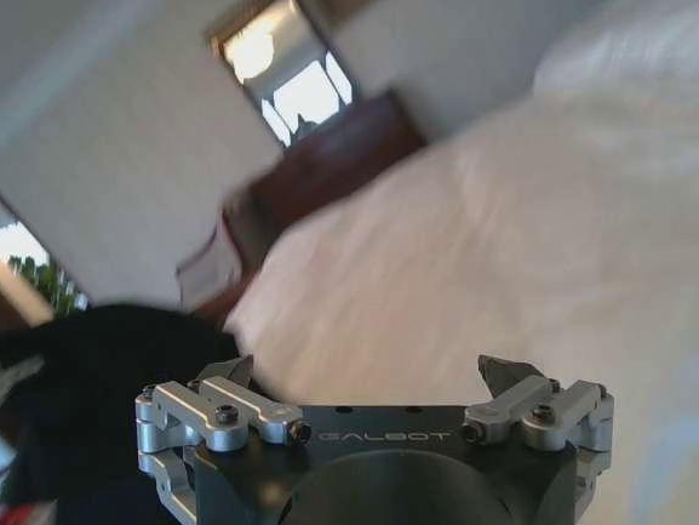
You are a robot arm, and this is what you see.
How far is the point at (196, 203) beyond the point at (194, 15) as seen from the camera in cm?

51 cm.

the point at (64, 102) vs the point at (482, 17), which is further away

The point at (64, 102).

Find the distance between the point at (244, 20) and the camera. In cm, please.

321 cm.

